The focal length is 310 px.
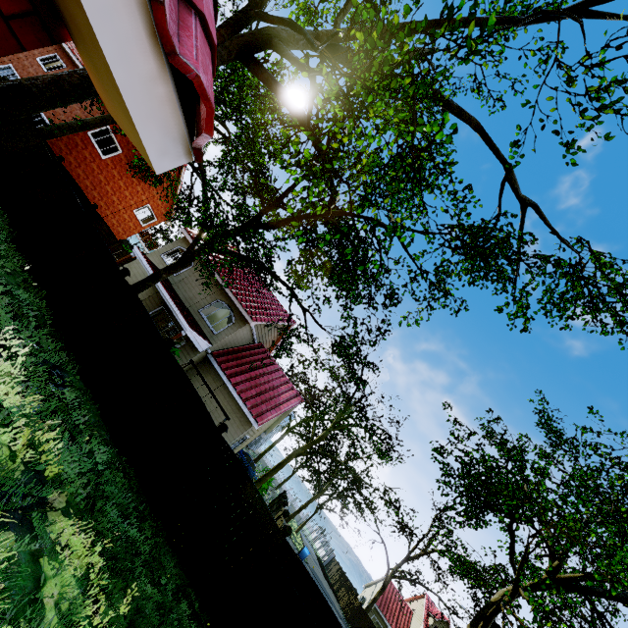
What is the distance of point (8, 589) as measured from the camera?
348 centimetres

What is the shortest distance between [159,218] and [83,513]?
28469 mm

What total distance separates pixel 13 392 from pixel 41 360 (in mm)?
2163

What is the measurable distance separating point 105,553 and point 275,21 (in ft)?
45.1

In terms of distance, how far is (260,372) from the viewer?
20.5 meters

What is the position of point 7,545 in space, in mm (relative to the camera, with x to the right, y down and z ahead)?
(-3761, 2835, 3852)

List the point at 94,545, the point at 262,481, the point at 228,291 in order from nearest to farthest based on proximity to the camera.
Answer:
the point at 94,545, the point at 228,291, the point at 262,481

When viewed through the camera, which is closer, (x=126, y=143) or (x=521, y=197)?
(x=521, y=197)

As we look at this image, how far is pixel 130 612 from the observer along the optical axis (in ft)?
16.1

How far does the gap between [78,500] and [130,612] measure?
204 centimetres

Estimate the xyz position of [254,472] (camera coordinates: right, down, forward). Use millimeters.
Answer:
(-5474, 14612, 28953)

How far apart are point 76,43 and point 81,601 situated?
20.0ft

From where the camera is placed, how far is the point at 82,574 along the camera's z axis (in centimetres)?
466

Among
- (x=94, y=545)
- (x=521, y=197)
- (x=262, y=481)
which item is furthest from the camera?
(x=262, y=481)

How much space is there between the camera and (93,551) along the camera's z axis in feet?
17.1

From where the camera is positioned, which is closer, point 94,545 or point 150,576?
point 94,545

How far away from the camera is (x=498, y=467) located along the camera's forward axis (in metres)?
7.33

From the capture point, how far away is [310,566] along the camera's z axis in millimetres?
34719

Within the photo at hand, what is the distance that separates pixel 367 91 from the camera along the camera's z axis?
834cm

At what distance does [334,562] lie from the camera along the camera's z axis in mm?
51625

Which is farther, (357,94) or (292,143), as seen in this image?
(292,143)

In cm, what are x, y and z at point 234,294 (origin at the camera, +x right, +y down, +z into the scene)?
(-495, -118, 1944)

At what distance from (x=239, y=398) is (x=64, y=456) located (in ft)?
40.0
